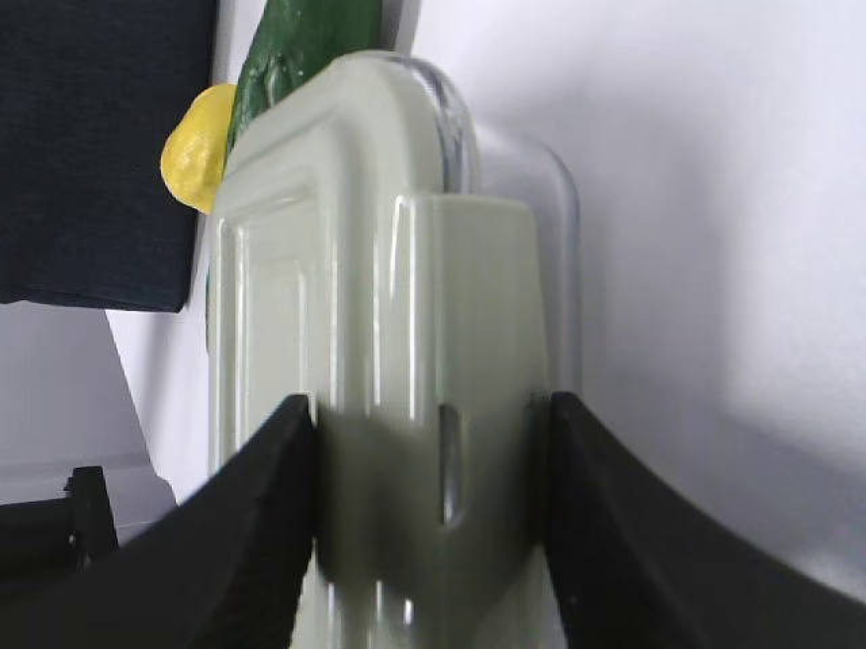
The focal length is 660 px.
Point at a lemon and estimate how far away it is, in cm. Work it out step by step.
Location: (194, 154)
Endpoints: (185, 202), (204, 90)
Apparent size = sqrt((204 - 185)^2 + (202 - 90)^2) = 114 px
Real size: about 4.9 cm
Distance = focal length * real size / apparent size = 660 * 4.9 / 114 = 28.4 cm
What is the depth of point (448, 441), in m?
0.093
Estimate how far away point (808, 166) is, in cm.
10.8
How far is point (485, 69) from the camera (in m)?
0.178
